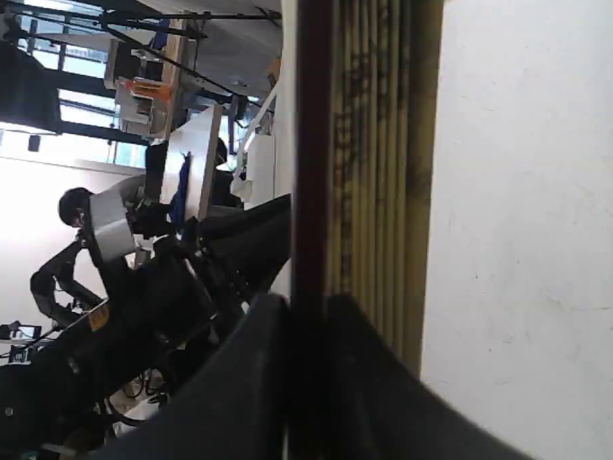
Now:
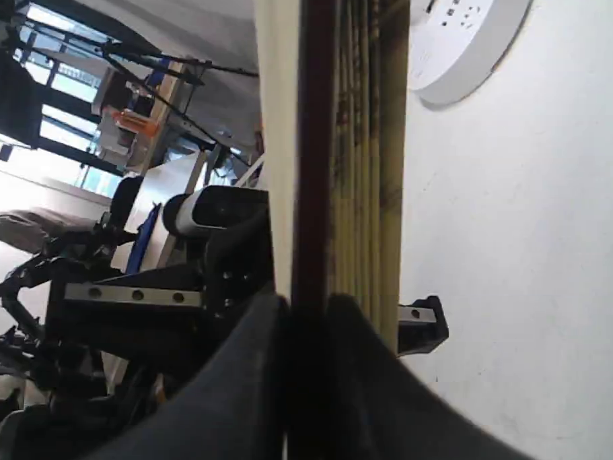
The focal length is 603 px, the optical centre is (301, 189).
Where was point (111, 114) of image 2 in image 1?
[123, 84]
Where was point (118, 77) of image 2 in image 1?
[123, 47]
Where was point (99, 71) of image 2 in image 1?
[104, 45]
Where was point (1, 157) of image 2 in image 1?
[31, 148]
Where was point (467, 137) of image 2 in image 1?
[470, 23]
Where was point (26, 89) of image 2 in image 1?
[39, 78]
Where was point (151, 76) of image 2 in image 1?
[155, 39]
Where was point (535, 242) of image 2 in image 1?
[554, 116]
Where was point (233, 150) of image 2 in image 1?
[251, 98]
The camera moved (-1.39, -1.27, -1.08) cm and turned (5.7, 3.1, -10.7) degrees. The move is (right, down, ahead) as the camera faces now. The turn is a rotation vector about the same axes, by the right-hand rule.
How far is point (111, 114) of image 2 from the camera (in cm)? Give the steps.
Same point in image 1: (123, 84)
Lens distortion: small
Corrected for the turn = (123, 84) rotated by (-5.7, -3.1, 10.7) degrees = (107, 109)
Shift in y = 109 - 114 = -5 px, too small to triangulate
Estimated depth ≈ 335.7 cm
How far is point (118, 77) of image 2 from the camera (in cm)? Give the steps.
Same point in image 1: (123, 47)
Lens distortion: small
Corrected for the turn = (123, 47) rotated by (-5.7, -3.1, 10.7) degrees = (115, 74)
Shift in x = 115 - 118 = -3 px, too small to triangulate
Estimated depth ≈ 336.3 cm
